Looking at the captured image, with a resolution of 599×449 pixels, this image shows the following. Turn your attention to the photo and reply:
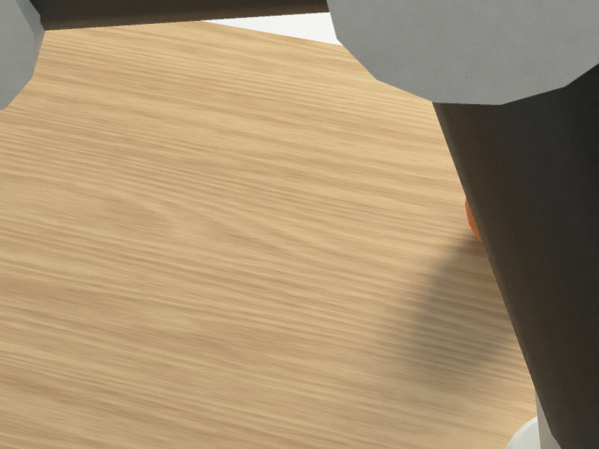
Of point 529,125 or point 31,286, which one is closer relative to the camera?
point 529,125

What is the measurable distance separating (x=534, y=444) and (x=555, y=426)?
0.386 feet

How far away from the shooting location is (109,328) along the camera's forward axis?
2.345 feet

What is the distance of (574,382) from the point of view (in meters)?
0.456

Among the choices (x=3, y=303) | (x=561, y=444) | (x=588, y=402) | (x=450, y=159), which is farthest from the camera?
(x=450, y=159)

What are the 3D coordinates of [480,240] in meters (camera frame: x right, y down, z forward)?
(0.122, 0.011, 0.730)

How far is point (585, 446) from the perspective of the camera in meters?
0.504

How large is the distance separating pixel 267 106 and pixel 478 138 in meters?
0.506

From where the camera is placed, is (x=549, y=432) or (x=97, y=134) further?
(x=97, y=134)

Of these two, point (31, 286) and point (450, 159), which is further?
point (450, 159)

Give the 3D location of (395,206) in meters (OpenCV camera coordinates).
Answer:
(0.069, -0.013, 0.778)

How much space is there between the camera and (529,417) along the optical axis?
67.2 cm

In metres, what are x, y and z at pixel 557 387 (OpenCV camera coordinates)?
(0.112, 0.071, 0.467)

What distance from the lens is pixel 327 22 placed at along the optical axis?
2.087m

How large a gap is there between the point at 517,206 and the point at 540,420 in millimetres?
229

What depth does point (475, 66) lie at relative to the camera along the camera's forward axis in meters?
0.296

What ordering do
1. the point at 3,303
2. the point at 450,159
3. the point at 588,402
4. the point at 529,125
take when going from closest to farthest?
the point at 529,125
the point at 588,402
the point at 3,303
the point at 450,159

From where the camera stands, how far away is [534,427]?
0.629 meters

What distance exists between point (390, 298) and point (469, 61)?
0.444m

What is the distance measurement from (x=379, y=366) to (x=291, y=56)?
0.296 m

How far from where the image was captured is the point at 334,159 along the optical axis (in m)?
0.806

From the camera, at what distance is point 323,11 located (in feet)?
1.059

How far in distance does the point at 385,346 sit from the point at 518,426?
0.322 feet
